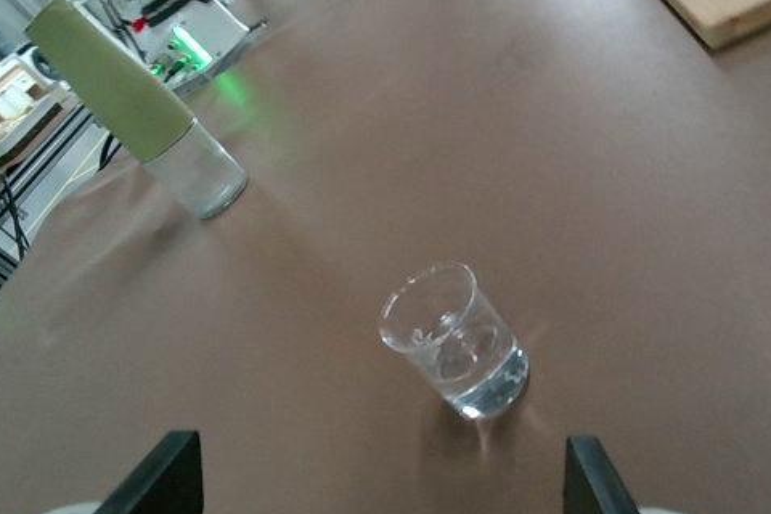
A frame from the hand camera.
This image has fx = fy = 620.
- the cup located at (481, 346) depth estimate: 271 millimetres
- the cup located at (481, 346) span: 80 millimetres
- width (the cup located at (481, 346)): 41 millimetres
